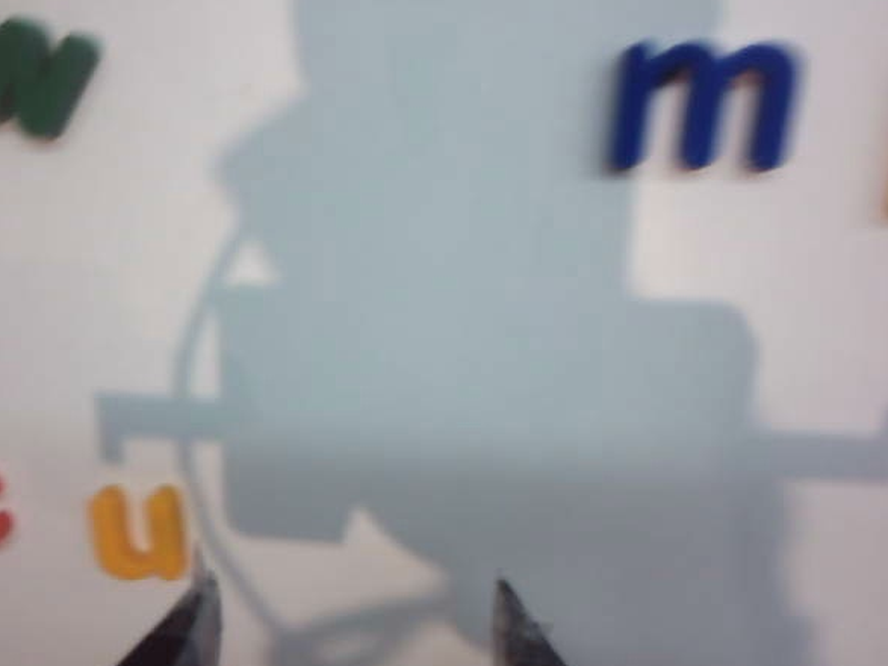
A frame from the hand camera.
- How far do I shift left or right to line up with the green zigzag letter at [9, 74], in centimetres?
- 8.1 cm to the left
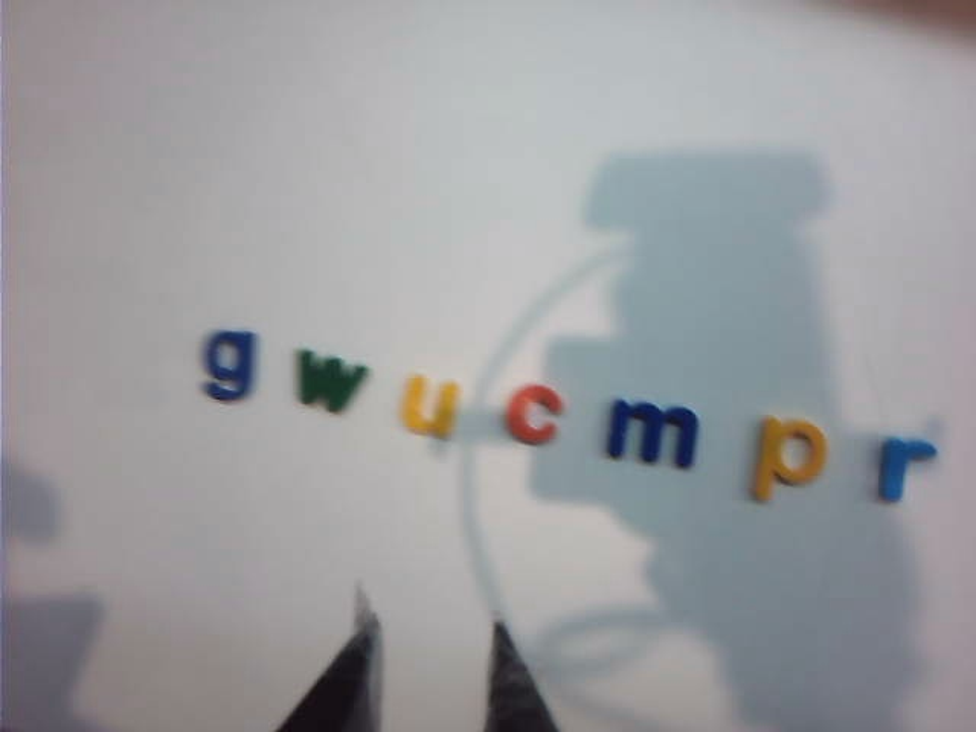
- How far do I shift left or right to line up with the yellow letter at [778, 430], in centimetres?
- 11.3 cm to the right
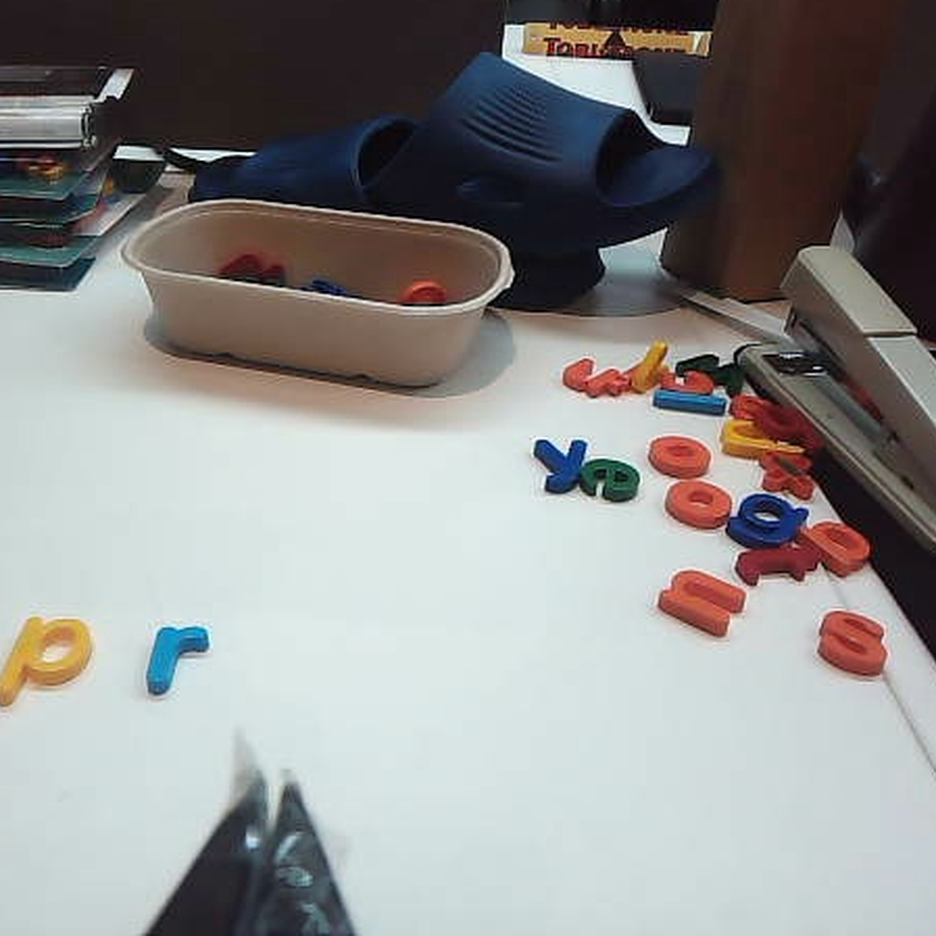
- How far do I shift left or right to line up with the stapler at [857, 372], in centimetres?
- 21.2 cm to the right
